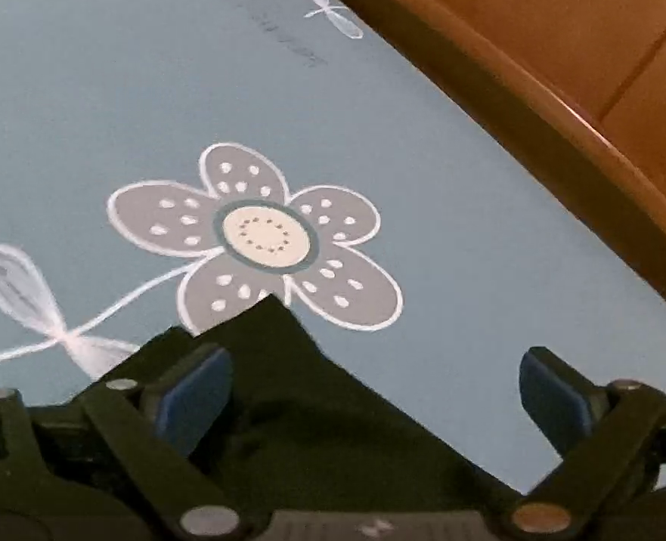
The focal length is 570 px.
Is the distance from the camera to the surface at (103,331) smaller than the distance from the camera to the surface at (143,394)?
No

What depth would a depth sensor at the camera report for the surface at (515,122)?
Around 50.5 cm

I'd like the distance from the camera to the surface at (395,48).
Around 55.3 cm

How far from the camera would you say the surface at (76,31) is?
Around 33.7 cm

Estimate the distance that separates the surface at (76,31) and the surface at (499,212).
Around 34.3 cm

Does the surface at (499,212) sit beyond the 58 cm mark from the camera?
No

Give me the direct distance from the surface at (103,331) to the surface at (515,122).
Around 42.6 cm

